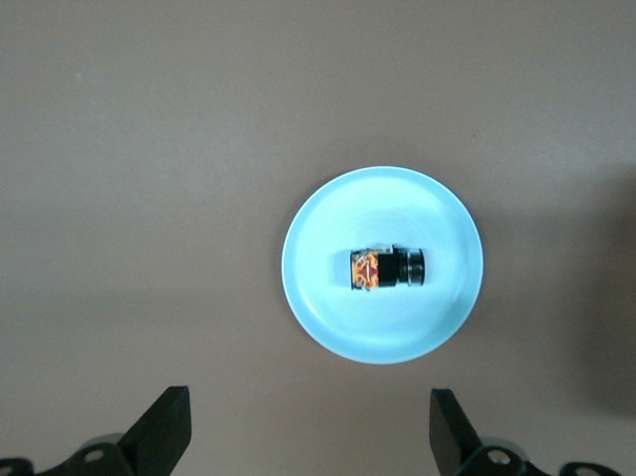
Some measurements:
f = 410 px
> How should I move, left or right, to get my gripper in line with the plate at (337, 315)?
For the plate at (337, 315), it's right.
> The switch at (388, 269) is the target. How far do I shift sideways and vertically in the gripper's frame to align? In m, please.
The alignment correction needed for the switch at (388, 269) in the gripper's own frame is 0.057 meters to the right and 0.033 meters up.
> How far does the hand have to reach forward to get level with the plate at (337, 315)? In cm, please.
Roughly 23.4 centimeters.
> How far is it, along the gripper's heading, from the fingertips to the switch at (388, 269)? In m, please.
0.203 meters in the pointing direction.
